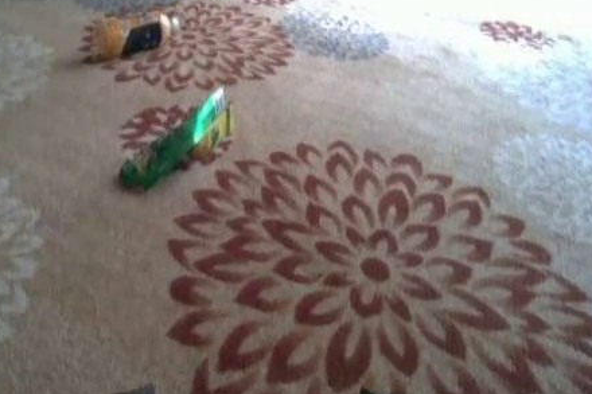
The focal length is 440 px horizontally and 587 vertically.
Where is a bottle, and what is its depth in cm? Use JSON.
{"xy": [117, 36], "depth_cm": 102.6}
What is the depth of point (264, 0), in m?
1.454
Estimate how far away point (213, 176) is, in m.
0.730
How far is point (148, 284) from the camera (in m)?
0.557
